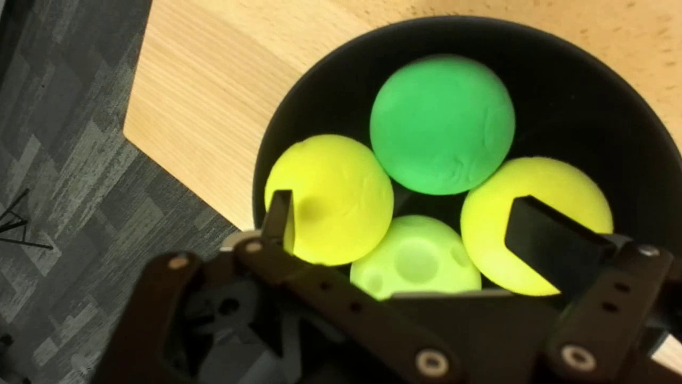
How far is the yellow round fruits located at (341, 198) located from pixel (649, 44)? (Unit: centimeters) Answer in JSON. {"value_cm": 14.2}
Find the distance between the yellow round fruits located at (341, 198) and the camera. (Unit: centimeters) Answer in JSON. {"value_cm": 16.5}
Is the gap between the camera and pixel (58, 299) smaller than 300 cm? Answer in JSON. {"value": true}
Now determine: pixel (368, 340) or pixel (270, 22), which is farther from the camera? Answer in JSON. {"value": "pixel (270, 22)"}
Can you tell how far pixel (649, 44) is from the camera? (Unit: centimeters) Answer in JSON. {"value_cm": 16.1}
